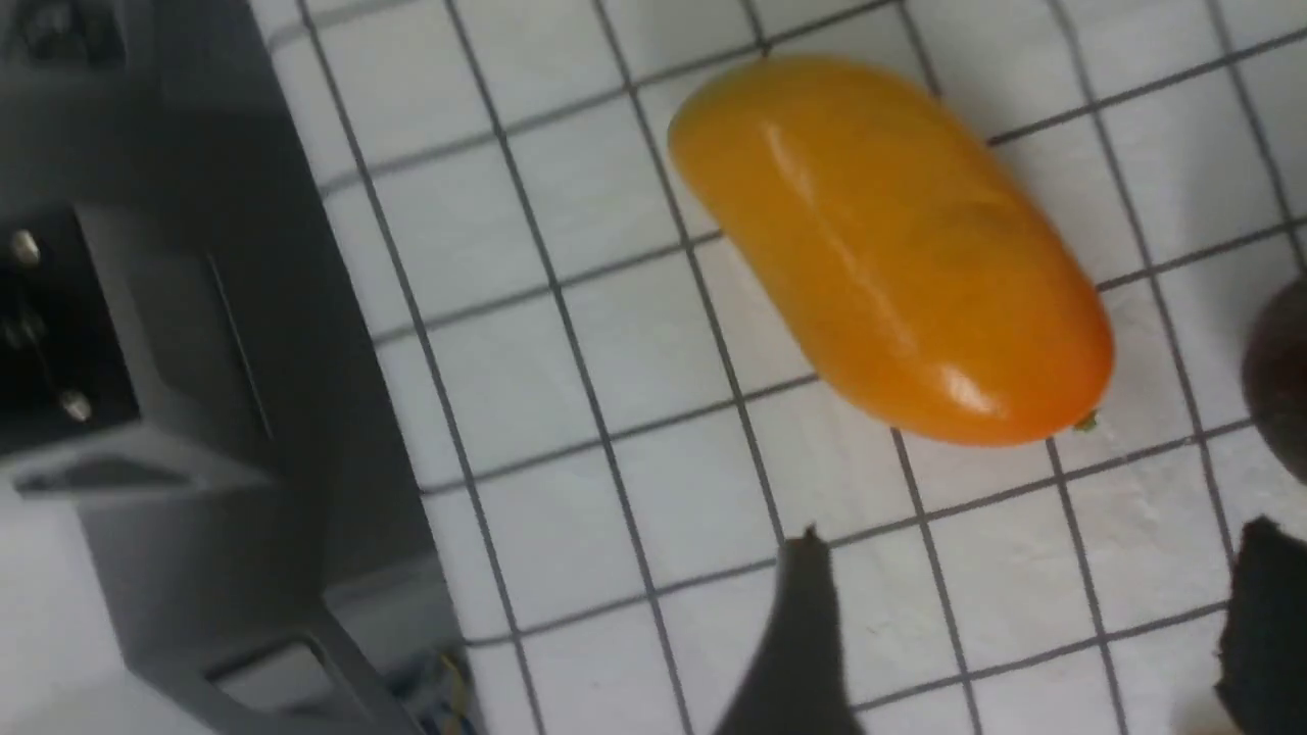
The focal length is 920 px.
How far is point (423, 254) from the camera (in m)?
0.268
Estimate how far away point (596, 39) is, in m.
0.266
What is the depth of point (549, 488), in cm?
27.0
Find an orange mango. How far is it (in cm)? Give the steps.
Position in the image: (888, 250)
Endpoints: (769, 59), (1032, 441)
Span in pixels = sqrt((1032 - 769)^2 + (441 - 59)^2) = 464 px
True span ≈ 11.6 cm
Depth = focal length * true span / span in pixels = 920 * 11.6 / 464 = 23.0 cm
